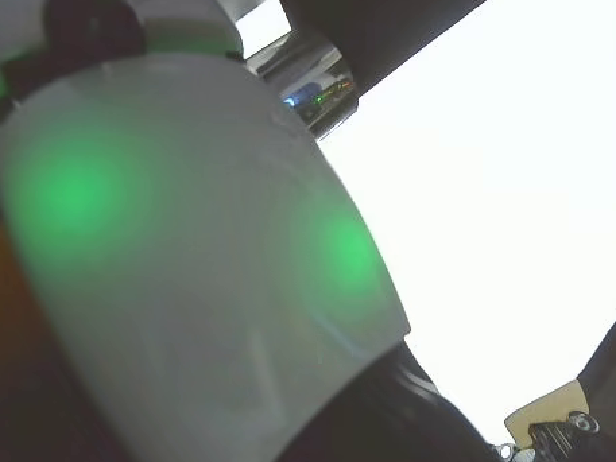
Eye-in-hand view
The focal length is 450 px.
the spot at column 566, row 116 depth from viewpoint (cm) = 45.2
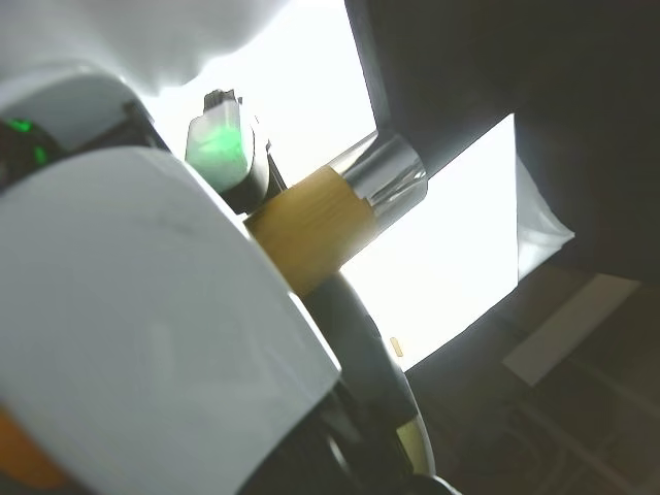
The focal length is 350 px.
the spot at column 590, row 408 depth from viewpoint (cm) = 181.3
